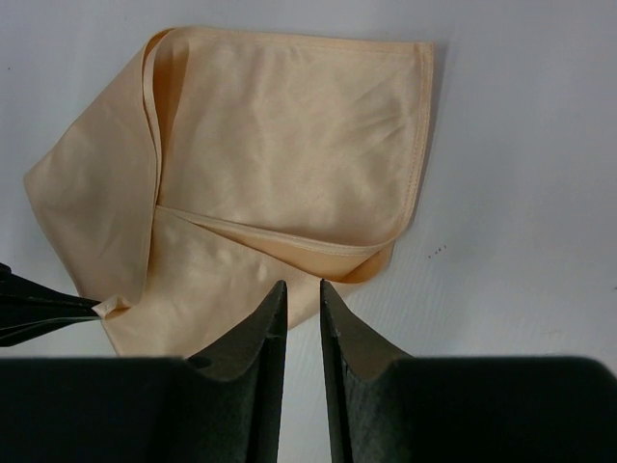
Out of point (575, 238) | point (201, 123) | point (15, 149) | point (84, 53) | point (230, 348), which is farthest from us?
point (15, 149)

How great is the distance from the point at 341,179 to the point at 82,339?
0.29 m

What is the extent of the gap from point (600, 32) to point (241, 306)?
296 mm

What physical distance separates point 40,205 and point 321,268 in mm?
279

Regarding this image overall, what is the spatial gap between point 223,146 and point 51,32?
0.663 feet

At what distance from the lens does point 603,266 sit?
0.749 feet

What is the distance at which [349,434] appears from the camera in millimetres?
60

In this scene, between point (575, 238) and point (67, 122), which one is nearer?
point (575, 238)

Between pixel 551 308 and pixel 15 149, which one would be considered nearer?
pixel 551 308

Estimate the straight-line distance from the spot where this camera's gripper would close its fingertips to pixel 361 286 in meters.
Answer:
0.13

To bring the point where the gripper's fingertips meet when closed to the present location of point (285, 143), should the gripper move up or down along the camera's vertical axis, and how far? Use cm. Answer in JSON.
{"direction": "up", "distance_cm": 8.6}

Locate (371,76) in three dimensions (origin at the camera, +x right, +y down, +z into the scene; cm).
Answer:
(4.4, -10.6, 25.6)

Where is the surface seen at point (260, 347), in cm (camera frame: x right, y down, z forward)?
(-1.0, 2.5, 8.2)

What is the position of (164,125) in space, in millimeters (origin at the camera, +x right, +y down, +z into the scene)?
(-117, -87, 308)

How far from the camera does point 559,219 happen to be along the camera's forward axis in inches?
9.17

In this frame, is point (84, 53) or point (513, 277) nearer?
point (513, 277)

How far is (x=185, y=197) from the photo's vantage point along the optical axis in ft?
1.01

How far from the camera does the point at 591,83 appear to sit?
0.729ft

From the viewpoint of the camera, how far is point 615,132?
22.1cm

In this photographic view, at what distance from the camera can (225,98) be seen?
0.950 ft

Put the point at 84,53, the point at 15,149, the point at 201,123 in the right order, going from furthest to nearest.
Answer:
the point at 15,149
the point at 84,53
the point at 201,123

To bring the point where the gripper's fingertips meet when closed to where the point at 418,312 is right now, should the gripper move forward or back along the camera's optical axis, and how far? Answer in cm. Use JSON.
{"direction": "forward", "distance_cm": 11.4}

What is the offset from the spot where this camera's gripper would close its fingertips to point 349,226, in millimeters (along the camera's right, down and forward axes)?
(32, -25, 120)

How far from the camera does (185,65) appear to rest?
0.30 m

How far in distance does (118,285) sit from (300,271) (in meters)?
0.17

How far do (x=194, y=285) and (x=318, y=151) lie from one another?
0.488ft

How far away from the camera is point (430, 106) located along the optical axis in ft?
0.82
